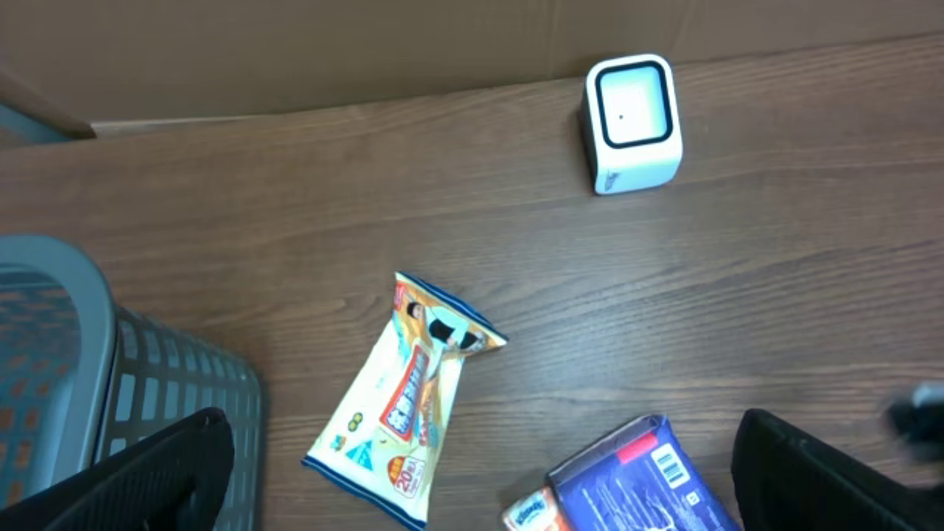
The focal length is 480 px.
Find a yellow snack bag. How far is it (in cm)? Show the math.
Pixel: (375, 450)
Endpoints: (362, 496), (460, 301)
Apparent size = √((460 − 362)² + (496 − 301)²) = 218 px
True size ≈ 21.0 cm
Depth = focal length × true size ÷ apparent size = 480 × 21.0 ÷ 218 = 46.2 cm
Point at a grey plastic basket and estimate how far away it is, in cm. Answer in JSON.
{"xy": [106, 375], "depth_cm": 24.8}
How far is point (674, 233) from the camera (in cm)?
53.2
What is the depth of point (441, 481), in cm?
48.0
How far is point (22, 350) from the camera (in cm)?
43.7
